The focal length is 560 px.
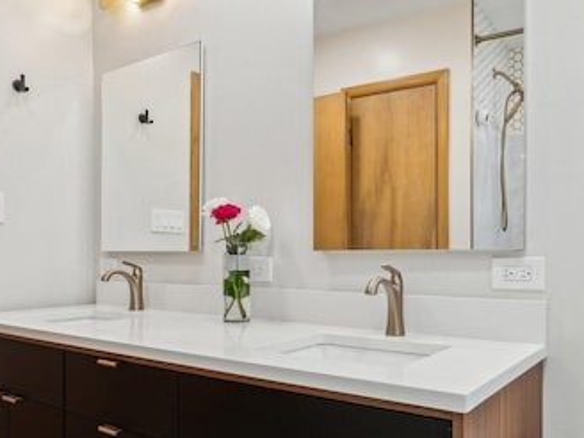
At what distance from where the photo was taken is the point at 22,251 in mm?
2294

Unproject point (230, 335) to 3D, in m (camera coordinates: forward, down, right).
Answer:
(1.53, 0.32, -0.17)

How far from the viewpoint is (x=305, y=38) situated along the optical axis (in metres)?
1.86

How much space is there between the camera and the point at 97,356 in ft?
4.93

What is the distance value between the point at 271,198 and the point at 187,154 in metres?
0.44

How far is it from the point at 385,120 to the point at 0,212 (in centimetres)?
153

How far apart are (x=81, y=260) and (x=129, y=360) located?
1.20m

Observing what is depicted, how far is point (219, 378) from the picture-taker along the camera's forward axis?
1.21 meters

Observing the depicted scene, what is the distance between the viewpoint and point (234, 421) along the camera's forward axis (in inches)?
46.2

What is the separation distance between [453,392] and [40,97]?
213 centimetres

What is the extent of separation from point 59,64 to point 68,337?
4.47 ft

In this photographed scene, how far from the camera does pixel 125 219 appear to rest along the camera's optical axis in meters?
2.36

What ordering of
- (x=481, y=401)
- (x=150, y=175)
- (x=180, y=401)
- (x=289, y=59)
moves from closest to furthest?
(x=481, y=401) < (x=180, y=401) < (x=289, y=59) < (x=150, y=175)

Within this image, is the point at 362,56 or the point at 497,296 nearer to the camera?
the point at 497,296

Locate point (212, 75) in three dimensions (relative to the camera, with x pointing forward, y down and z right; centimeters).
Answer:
(212, -51, -28)

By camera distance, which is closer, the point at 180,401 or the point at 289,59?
the point at 180,401

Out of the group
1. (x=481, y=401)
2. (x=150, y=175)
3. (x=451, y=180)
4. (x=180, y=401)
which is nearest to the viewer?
(x=481, y=401)

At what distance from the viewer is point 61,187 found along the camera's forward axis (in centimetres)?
245

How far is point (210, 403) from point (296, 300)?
2.10ft

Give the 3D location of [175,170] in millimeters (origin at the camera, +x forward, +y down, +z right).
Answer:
(2200, -180, -439)

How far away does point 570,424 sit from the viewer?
1274mm

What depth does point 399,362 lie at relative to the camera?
1.38 m

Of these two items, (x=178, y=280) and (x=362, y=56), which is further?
(x=178, y=280)
